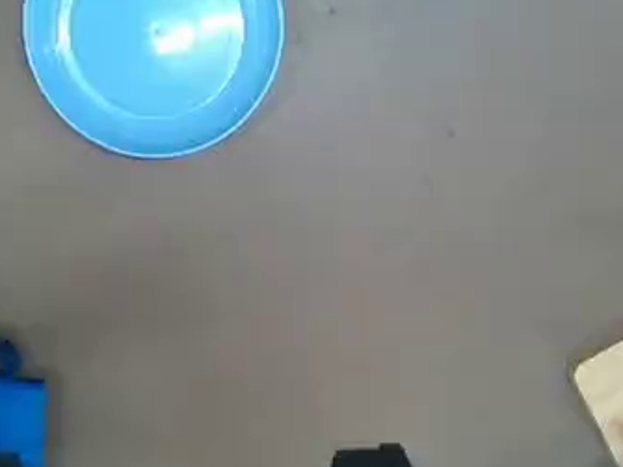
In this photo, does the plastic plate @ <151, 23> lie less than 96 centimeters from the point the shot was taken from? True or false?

true

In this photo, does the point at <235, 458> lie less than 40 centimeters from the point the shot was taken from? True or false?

false

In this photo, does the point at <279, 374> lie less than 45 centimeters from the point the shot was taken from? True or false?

false

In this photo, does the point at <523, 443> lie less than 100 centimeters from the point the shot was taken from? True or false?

true

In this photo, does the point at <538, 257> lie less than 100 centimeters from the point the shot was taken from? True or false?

true

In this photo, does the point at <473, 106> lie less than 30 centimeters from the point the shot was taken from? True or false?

false

